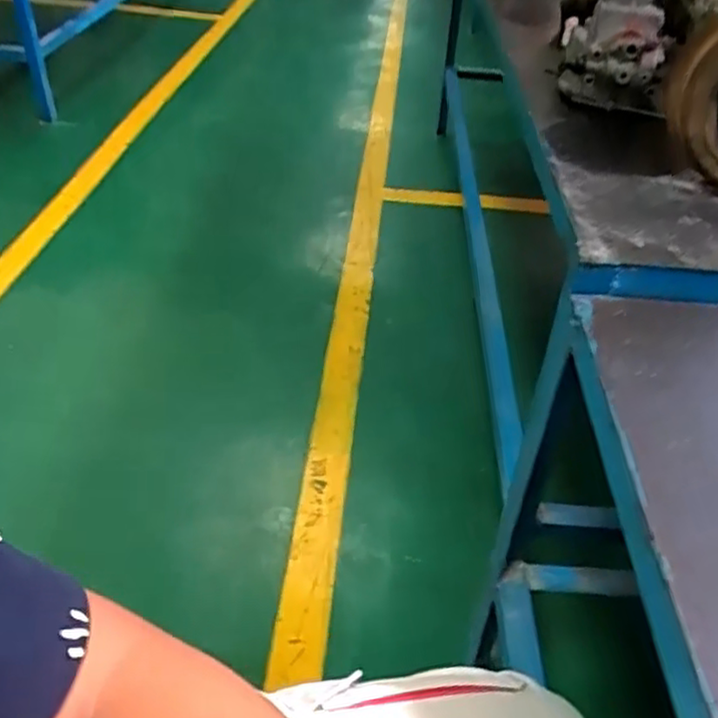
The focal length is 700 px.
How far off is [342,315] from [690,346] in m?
1.15

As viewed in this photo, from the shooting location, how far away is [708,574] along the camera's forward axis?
0.45 meters

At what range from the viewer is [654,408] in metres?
0.56

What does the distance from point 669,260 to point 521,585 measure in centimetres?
46.2

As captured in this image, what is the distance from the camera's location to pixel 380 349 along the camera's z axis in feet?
6.17

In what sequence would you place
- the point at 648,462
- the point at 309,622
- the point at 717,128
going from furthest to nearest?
1. the point at 309,622
2. the point at 717,128
3. the point at 648,462

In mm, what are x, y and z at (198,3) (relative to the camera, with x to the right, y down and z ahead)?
(-571, -1268, 2438)

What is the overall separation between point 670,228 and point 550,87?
1.152 feet

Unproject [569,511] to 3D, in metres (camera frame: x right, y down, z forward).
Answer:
(0.315, 0.228, 1.050)

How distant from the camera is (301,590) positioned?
47.06 inches

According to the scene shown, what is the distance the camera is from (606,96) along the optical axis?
0.98 m

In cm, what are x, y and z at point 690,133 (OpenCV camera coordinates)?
(39.2, -26.7, 81.7)

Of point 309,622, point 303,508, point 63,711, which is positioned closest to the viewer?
point 63,711

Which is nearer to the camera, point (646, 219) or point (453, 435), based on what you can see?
point (646, 219)

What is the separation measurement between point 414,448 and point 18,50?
1853mm

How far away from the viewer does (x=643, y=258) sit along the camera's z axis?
0.71m

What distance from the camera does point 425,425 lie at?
172.2 centimetres

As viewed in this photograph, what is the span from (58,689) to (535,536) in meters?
0.87

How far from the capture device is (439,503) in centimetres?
153.3

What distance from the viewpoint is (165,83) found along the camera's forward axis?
2.00 meters

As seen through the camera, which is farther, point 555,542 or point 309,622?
point 309,622

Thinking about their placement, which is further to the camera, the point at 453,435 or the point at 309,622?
the point at 453,435

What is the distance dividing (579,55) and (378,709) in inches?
33.04
